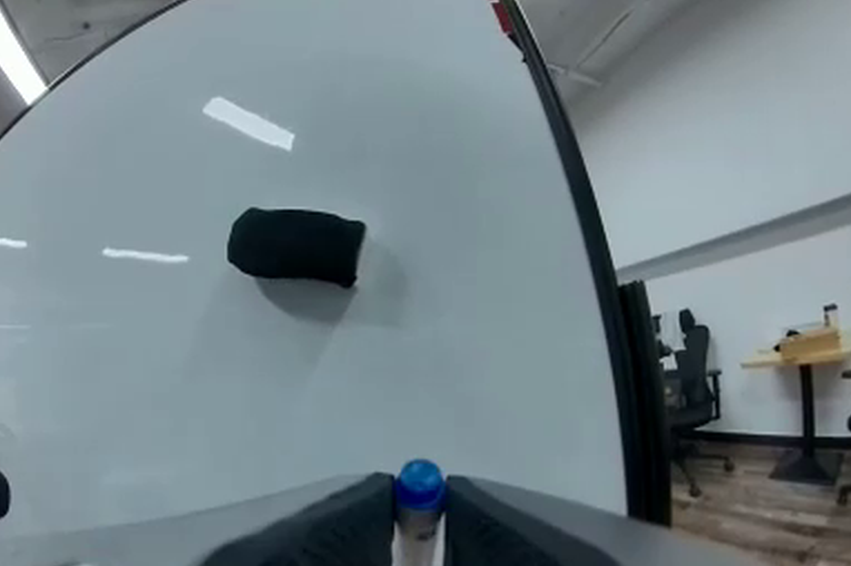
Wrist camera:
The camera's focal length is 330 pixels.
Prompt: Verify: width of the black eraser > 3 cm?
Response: yes

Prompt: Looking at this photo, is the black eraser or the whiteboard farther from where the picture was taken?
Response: the whiteboard

